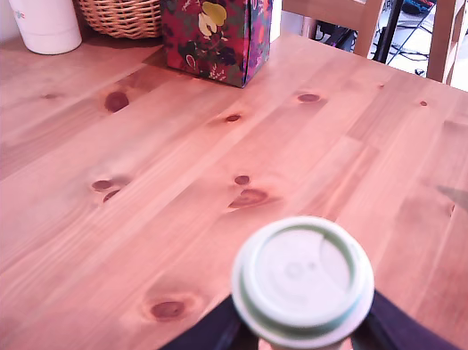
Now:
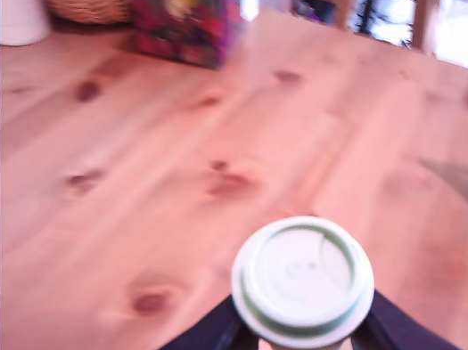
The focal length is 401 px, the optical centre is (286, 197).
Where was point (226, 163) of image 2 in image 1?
[248, 178]
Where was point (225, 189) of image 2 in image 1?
[247, 203]
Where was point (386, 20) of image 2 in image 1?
[399, 49]
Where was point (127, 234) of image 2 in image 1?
[149, 241]
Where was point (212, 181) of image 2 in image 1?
[234, 194]
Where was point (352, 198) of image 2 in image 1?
[372, 219]
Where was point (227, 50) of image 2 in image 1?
[252, 70]
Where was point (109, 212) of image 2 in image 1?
[132, 218]
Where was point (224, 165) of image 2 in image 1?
[246, 179]
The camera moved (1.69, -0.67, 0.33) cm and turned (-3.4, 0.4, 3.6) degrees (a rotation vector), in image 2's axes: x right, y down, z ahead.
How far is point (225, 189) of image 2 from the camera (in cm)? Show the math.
Match in image 1: (247, 203)
Lens distortion: small
With the camera's turn undone = (247, 203) rotated by (3.4, -0.4, -3.6) degrees = (244, 182)
Disparity in x = 244 - 225 = 19 px
Pixels from centre = 244 - 286 = -42 px
Depth = (focal length * move right - pixels from centre * move ahead) / disparity = (401 * 1.69 - (-42) * 0.33) / 19 = (677.69 - (-13.86)) / 19 = 691.55 / 19 = 36.4 cm
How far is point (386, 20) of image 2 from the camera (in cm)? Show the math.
Match in image 1: (399, 49)
Lens distortion: small
With the camera's turn undone = (399, 49) rotated by (3.4, -0.4, -3.6) degrees = (388, 15)
Disparity in y = 15 - 20 = -5 px, too small to triangulate
Estimated depth: about 217.6 cm
